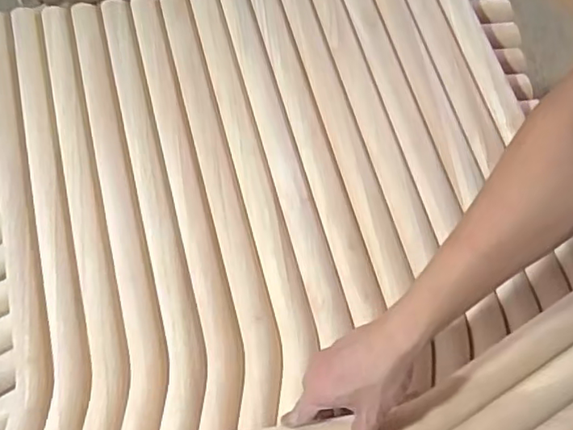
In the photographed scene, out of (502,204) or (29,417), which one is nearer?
(502,204)

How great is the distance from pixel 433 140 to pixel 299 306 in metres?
0.26

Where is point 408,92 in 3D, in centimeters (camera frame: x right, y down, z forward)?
(15.2, -15.2, 66.1)

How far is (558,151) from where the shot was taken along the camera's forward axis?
14.50 inches

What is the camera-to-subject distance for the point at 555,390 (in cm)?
53.9

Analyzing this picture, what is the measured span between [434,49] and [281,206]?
274 mm

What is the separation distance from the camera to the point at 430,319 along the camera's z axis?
0.44 meters

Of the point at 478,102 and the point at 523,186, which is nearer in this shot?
the point at 523,186

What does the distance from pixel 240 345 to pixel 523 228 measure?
13.30 inches

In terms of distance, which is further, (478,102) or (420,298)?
(478,102)

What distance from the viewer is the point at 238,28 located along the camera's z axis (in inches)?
28.75

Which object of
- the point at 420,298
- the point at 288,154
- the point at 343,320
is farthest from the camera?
the point at 288,154

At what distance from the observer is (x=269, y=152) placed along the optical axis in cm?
68.6

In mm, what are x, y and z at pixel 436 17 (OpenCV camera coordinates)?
(194, -255, 681)

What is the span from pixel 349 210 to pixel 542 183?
0.947ft

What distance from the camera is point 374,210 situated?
25.46 inches

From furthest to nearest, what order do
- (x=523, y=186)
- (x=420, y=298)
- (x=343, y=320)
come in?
(x=343, y=320)
(x=420, y=298)
(x=523, y=186)

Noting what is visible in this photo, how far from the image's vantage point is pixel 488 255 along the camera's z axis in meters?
0.41

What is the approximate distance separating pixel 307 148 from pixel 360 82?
108 millimetres

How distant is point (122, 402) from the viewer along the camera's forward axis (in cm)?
65.1

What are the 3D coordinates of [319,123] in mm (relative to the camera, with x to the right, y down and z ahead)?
(43, -114, 669)

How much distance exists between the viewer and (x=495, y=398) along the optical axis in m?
0.55

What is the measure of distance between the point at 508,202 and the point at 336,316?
0.27 m
